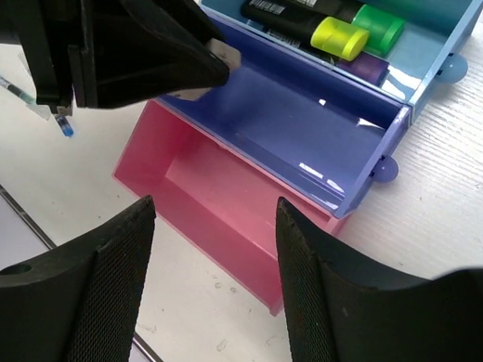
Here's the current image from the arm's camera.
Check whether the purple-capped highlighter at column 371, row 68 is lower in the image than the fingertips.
no
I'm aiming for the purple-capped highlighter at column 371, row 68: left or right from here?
right
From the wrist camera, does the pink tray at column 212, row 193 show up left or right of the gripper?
left
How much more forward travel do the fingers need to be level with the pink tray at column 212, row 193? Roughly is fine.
approx. 0.11 m
